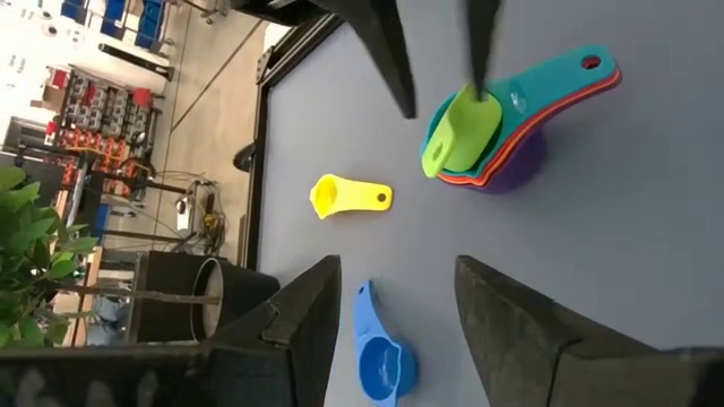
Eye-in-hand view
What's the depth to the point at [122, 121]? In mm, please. 5483 mm.
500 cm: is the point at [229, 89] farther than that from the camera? No.
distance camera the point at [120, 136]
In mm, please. 5372 mm.
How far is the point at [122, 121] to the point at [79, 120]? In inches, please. 21 in.
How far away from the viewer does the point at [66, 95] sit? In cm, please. 511 cm.
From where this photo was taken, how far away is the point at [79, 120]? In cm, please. 512 cm.
